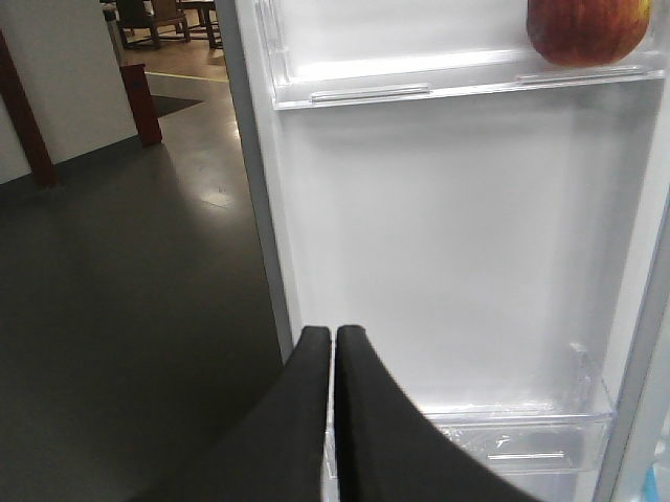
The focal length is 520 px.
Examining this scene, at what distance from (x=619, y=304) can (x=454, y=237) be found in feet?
0.494

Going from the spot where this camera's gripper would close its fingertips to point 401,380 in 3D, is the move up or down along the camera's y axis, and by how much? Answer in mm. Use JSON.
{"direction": "down", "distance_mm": 116}

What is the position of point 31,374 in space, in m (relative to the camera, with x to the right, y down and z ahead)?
(-0.893, 0.407, 1.542)

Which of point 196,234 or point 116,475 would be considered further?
point 196,234

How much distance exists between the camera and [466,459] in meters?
0.069

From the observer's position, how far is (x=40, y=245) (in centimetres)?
232.4

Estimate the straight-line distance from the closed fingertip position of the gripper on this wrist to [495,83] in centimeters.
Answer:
30.1

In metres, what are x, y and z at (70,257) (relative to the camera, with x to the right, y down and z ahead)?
(-1.093, 0.089, 2.158)

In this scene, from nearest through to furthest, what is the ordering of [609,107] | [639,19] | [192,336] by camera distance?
[639,19] < [609,107] < [192,336]

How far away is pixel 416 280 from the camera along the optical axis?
47.5cm

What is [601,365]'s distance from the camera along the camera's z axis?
485mm

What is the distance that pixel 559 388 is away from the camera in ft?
1.713

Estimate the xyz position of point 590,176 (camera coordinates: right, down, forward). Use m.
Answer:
(0.201, -0.048, 0.419)

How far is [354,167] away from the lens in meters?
0.421

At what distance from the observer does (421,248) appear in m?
0.458

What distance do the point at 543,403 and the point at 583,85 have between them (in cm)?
32.2

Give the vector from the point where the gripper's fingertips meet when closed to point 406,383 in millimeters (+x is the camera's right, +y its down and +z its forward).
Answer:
(70, 119, 410)

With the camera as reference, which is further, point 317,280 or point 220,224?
point 220,224

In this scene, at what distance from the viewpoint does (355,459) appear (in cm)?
7.0

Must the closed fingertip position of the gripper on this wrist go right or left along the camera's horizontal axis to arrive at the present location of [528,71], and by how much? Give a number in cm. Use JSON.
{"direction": "right", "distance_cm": 13.2}

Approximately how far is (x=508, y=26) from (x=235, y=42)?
0.184 m

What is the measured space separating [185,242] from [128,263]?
22.7 centimetres

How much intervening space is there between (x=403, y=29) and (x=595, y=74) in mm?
132

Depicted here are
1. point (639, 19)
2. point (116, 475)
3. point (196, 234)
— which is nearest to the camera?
point (639, 19)

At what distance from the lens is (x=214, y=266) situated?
6.202 ft

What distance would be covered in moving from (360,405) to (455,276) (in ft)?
1.318

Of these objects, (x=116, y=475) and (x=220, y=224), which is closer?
(x=116, y=475)
